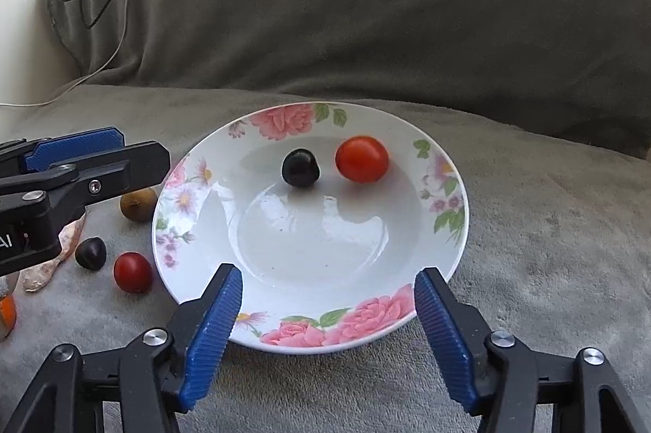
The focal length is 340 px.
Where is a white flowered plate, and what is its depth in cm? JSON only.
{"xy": [449, 224], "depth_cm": 16.7}
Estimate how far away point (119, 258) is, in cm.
17.2
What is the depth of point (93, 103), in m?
0.345
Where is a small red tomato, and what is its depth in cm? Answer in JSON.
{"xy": [133, 273], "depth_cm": 16.9}
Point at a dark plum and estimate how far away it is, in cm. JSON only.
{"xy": [300, 168], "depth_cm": 21.7}
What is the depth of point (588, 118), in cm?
24.5
